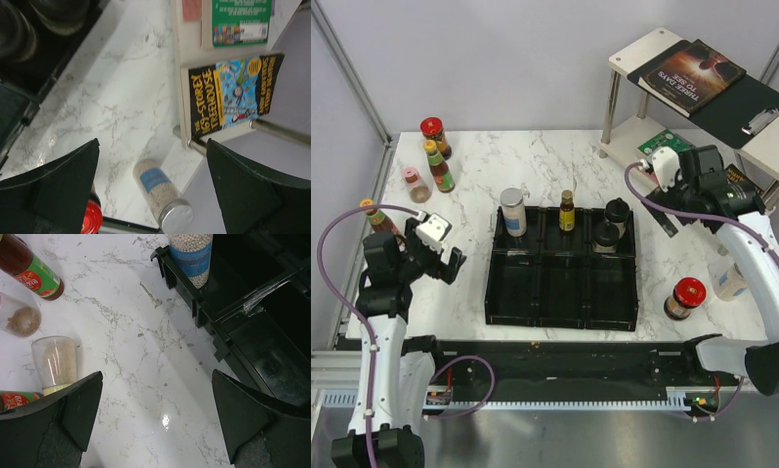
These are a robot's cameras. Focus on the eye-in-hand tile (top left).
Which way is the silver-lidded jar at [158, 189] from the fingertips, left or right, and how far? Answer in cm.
right: 0.8 centimetres

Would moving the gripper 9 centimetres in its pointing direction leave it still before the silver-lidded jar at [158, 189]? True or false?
false

